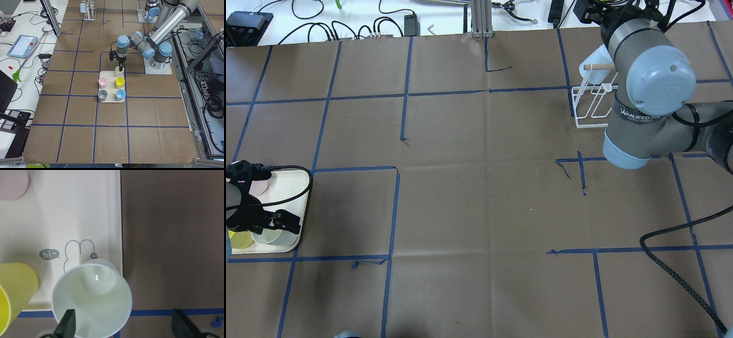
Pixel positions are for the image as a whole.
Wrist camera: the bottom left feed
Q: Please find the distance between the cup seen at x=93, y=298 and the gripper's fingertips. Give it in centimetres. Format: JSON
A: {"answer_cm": 8.4}
